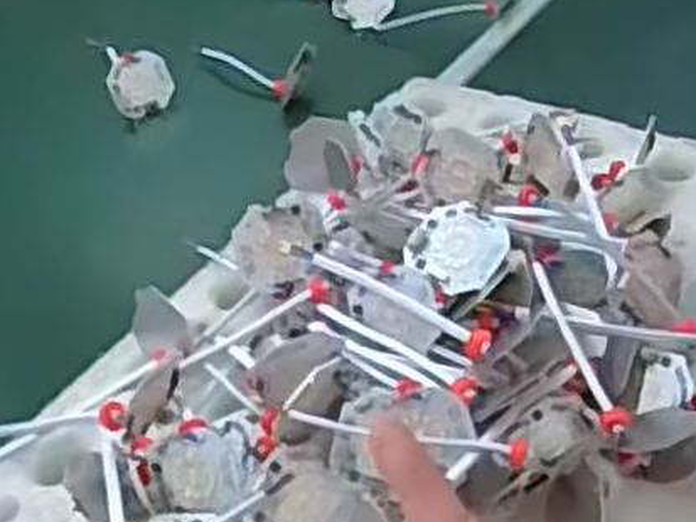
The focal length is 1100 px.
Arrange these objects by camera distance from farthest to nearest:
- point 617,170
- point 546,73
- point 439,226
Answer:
point 546,73 → point 617,170 → point 439,226

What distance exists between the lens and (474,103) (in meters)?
0.768

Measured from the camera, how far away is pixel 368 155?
69.0 centimetres

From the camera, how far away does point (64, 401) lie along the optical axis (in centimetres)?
60.6

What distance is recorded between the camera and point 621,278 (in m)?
0.532

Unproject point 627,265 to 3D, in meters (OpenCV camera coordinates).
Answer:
(0.138, 0.002, 0.534)

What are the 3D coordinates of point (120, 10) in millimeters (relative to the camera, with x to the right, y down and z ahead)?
(-497, -552, 2484)

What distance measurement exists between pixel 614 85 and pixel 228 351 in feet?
1.290

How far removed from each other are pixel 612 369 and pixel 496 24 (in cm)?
45.9

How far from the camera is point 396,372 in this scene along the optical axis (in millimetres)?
506

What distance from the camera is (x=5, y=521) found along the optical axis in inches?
21.74

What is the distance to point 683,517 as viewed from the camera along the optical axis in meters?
0.489

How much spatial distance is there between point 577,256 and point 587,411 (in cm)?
10.4

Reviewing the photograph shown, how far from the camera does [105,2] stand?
245.9 centimetres

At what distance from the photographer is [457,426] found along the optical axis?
483 millimetres

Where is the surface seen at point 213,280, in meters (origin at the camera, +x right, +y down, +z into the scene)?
(-0.079, 0.011, 0.669)

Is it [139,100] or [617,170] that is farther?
[139,100]

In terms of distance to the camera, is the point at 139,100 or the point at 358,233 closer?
the point at 358,233

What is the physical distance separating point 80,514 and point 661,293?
296 mm

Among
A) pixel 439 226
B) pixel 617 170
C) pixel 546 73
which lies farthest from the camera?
pixel 546 73

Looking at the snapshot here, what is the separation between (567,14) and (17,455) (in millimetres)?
576

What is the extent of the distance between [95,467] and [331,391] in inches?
4.71
